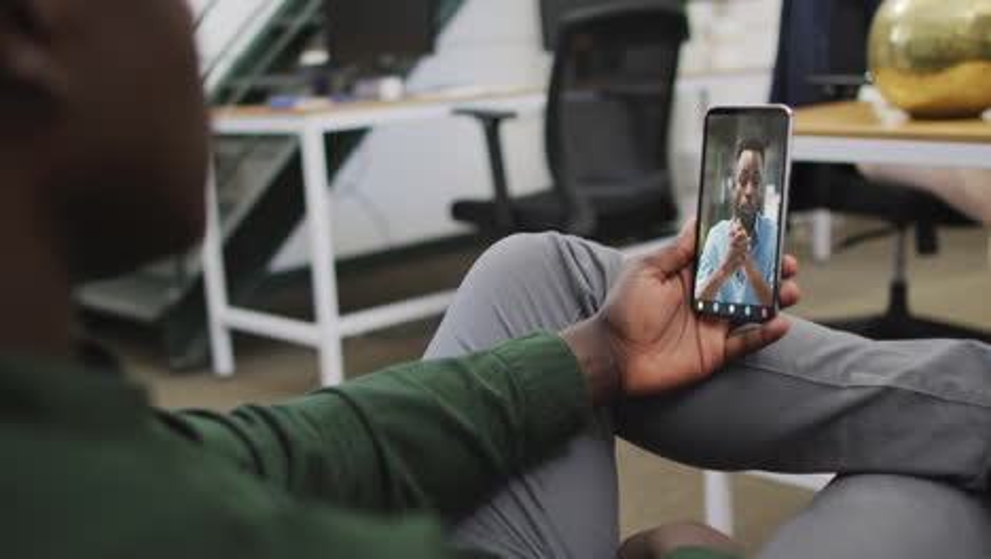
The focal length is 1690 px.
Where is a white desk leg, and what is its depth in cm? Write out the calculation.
Position in the image: (322, 255)
Edge pixels: (312, 128), (333, 384)
Apparent span = sqrt((333 - 312)^2 + (384 - 128)^2) = 257 px
Real span: about 70.0 cm
Depth = focal length * real span / apparent span = 1690 * 70.0 / 257 = 460.3 cm
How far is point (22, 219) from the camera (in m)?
1.730
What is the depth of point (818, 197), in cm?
453.3
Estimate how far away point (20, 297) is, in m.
1.736
